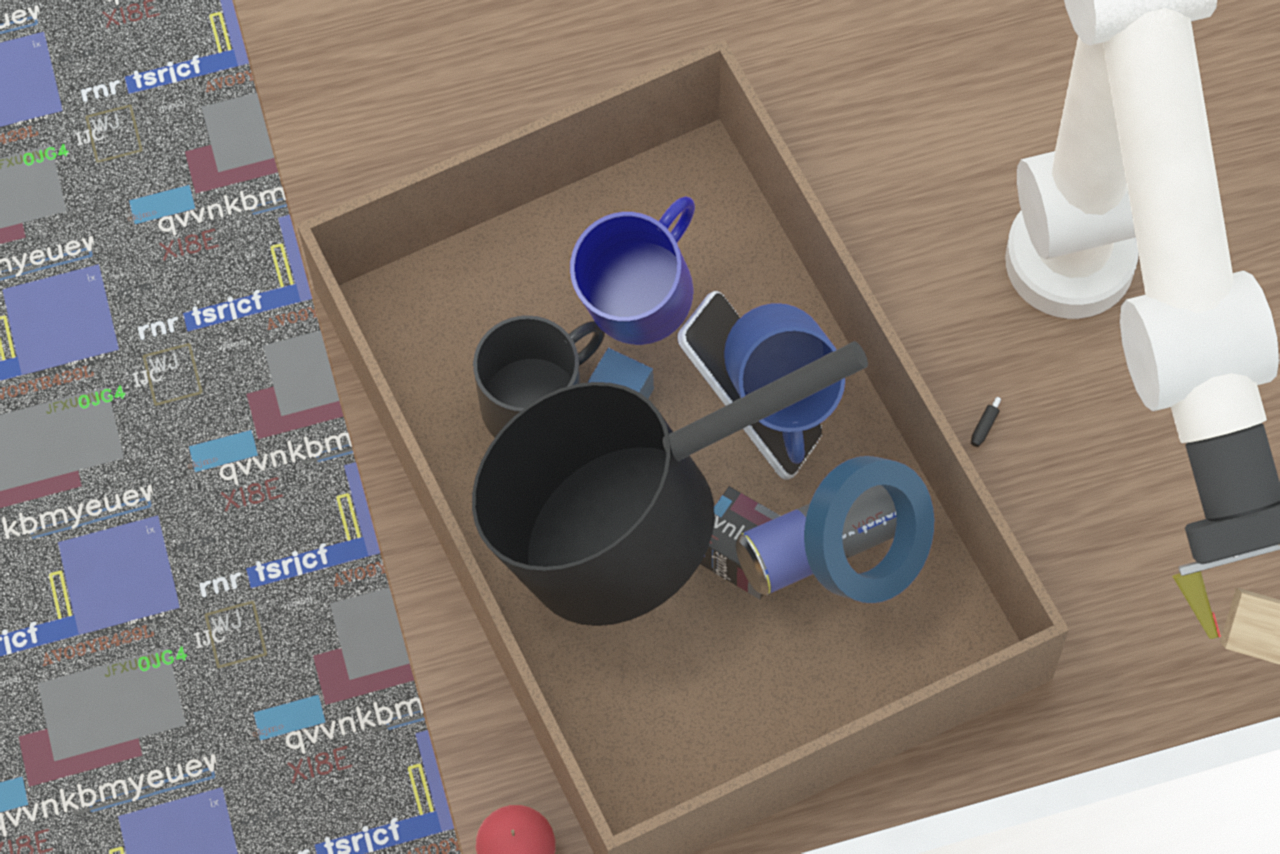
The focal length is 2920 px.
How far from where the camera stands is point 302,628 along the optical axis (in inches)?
132.52

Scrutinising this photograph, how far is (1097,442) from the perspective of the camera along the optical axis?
8.129 feet

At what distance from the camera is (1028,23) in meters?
2.646

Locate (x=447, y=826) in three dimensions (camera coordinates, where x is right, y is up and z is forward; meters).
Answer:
(-0.215, -0.447, 3.267)

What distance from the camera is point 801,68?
8.635 feet

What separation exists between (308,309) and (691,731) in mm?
1295

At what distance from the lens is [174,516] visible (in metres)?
3.426

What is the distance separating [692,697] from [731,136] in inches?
20.57

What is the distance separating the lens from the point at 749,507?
2.401 meters

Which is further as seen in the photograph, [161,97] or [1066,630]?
[161,97]

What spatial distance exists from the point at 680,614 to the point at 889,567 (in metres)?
0.191

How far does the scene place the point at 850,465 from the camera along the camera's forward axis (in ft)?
7.547

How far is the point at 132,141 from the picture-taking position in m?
3.631

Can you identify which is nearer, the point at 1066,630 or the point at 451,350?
the point at 1066,630

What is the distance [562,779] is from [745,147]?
0.598 meters

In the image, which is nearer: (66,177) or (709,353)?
(709,353)

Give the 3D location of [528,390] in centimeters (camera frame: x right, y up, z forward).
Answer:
(-9.5, 3.1, 250.1)
